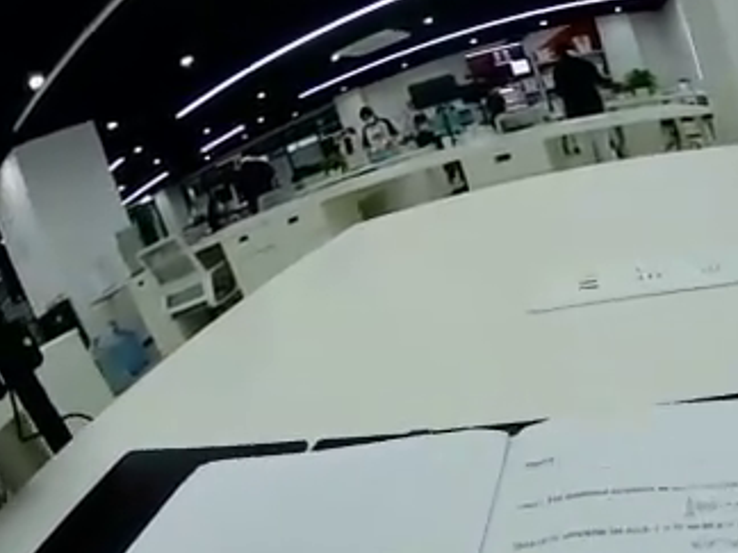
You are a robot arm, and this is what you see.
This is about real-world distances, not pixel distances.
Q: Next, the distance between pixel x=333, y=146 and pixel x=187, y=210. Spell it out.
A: one hundred eighty-seven centimetres
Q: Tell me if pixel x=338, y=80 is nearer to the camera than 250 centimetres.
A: no
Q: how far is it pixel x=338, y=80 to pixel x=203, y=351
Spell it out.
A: five hundred ninety-three centimetres
